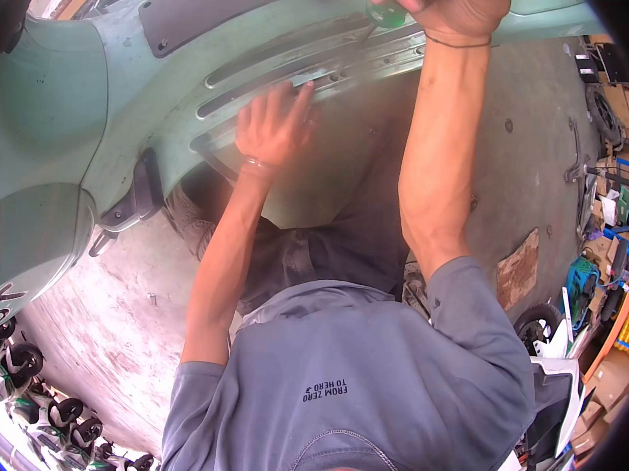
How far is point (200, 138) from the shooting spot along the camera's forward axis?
29.0 centimetres

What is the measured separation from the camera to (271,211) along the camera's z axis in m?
0.724

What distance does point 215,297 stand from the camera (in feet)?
0.975

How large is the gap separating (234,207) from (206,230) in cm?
13.5

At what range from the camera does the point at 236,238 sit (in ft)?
1.058

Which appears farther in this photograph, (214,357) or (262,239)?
(262,239)

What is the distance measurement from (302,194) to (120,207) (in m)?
0.502

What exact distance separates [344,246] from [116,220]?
41.5 centimetres

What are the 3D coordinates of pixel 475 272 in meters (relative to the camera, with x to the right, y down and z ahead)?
(0.170, 0.038, 0.212)

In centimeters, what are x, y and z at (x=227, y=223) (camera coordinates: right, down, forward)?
(-12.4, -1.8, 33.0)

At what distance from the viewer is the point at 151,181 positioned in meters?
0.278

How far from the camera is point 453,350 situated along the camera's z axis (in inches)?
7.46

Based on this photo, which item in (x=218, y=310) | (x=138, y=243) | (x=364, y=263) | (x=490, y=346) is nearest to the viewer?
(x=490, y=346)

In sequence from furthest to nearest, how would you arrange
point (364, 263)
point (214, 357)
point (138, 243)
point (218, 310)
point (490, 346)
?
point (138, 243) > point (364, 263) > point (218, 310) > point (214, 357) > point (490, 346)

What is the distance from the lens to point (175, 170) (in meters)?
0.294

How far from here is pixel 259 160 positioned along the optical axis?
0.326 meters

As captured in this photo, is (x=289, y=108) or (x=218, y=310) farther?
(x=218, y=310)

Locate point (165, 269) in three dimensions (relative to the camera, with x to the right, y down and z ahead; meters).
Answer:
(-0.535, 0.126, 0.752)

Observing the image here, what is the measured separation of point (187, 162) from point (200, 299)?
191mm

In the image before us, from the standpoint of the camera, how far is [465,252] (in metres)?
0.243

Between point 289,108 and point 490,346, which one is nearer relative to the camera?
point 490,346

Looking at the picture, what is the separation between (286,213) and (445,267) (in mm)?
554

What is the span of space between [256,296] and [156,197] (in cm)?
26.9
